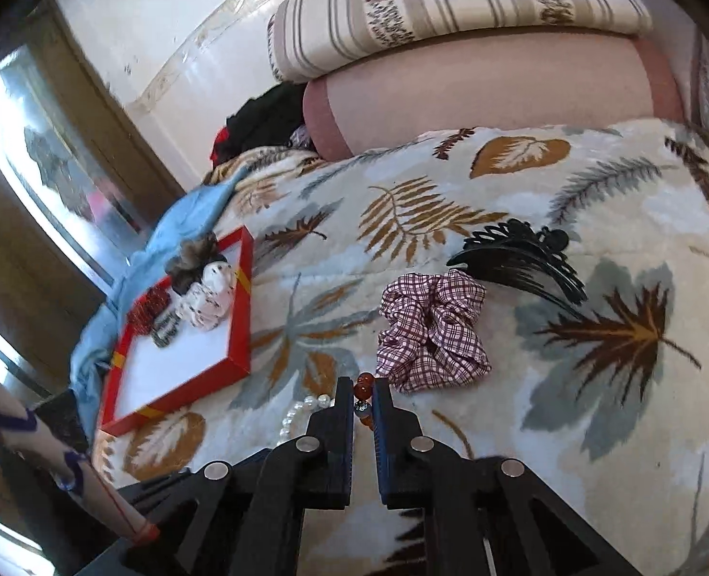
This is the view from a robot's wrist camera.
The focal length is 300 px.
Q: Depth of the spot at [169, 290] from the viewer?
A: roughly 0.433 metres
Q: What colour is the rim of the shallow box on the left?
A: Mostly red
Q: Could you work out the distance between the spot at [287, 206] and the checked scrunchie near [432, 334]?
A: roughly 0.359 metres
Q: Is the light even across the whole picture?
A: No, the window area on the left is very bright while other parts of the room are dimmer.
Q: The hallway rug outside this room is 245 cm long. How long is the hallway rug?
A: The hallway rug is 245 cm long.
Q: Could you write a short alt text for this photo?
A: A robot gripper holds a beaded bracelet above a leaf-patterned bedspread with hair accessories and a shallow box on it.
Q: How much distance lies between the spot at [539, 287] and the spot at [347, 439], point to point?
A: roughly 0.178 metres
Q: Would the spot at [548, 106] be farther from the viewpoint than the checked scrunchie near [432, 334]? Return a boolean.
A: true
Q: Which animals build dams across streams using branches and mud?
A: Beavers build dams across streams using branches and mud.
